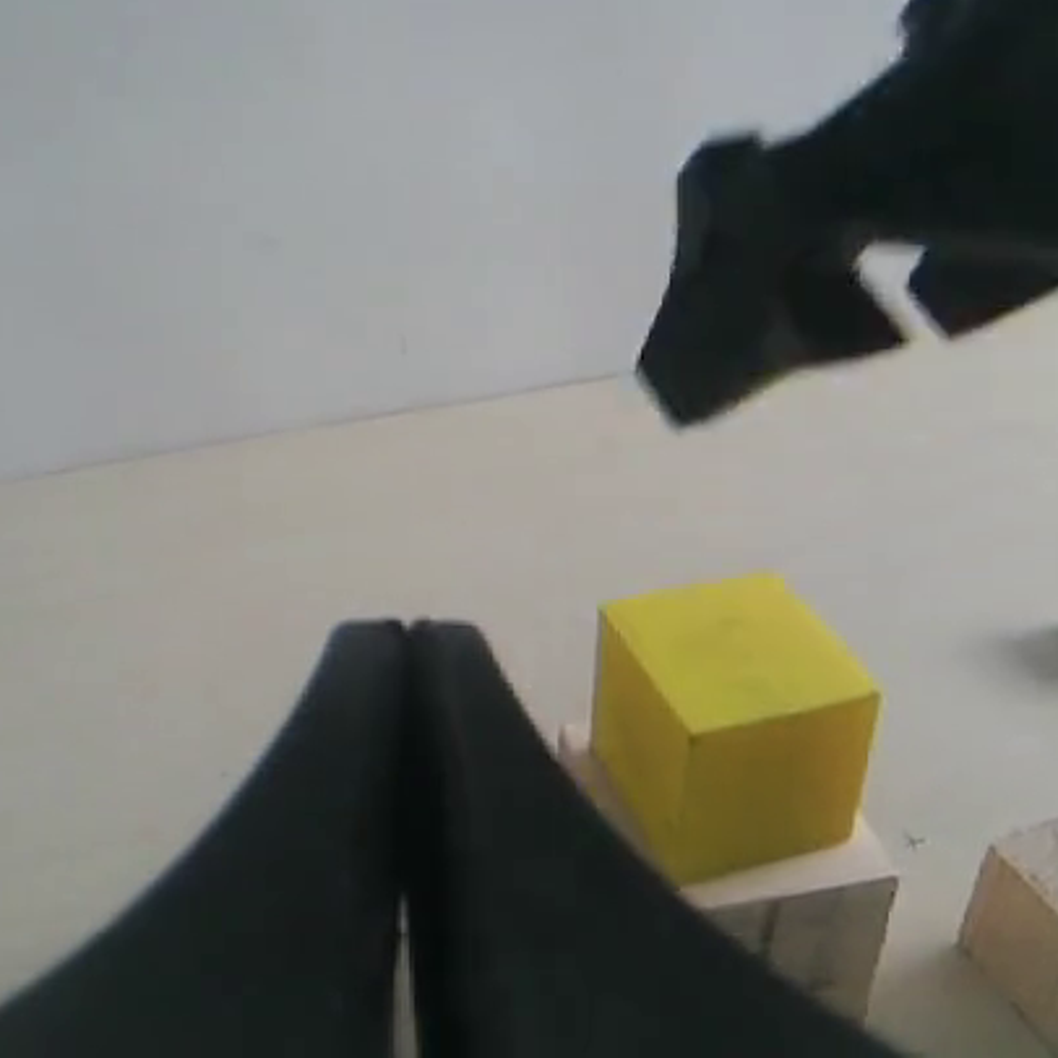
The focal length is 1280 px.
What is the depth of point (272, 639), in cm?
59.7
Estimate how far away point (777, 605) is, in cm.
40.9
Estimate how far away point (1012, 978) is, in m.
0.425
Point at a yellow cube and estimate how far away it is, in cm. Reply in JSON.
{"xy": [736, 712], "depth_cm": 36.5}
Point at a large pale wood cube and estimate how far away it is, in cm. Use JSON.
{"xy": [811, 913], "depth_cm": 38.5}
